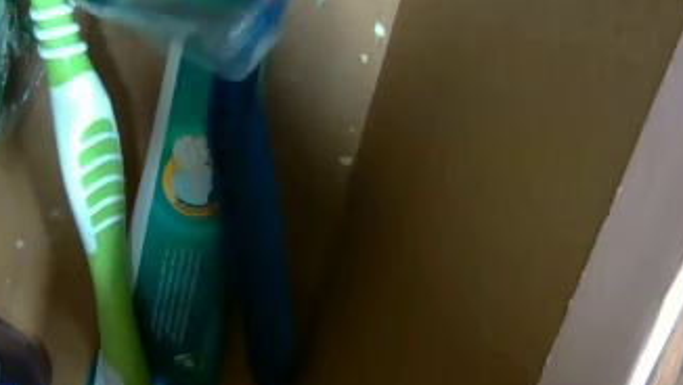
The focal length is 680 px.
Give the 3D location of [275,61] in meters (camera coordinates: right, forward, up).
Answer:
(-0.016, 0.157, 0.030)

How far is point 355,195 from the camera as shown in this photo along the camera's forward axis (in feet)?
0.546

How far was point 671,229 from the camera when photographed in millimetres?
75

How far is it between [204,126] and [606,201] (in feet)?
0.288

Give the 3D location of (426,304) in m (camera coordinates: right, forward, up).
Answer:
(0.015, 0.122, -0.020)

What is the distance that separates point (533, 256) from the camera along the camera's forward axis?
0.094 meters

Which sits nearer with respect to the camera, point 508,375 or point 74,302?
point 508,375

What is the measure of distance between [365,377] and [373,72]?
0.071 m

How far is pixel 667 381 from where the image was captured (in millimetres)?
228

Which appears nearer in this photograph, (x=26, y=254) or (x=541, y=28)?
(x=541, y=28)

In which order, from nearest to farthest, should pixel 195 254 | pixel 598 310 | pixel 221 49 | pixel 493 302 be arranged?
pixel 598 310
pixel 493 302
pixel 221 49
pixel 195 254

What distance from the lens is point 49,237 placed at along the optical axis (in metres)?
0.158

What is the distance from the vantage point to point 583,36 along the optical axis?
0.300 ft

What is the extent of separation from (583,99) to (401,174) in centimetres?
5.6

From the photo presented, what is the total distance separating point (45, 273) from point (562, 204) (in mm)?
125

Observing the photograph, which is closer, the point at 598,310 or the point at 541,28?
the point at 598,310

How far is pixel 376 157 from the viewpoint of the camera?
0.513 ft

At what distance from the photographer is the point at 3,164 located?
0.490 feet

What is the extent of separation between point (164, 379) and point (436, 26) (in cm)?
10.5

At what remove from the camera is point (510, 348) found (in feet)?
0.313

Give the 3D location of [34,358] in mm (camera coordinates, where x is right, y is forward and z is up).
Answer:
(-77, 164, -42)

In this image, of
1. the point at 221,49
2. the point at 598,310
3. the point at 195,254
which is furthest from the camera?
the point at 195,254
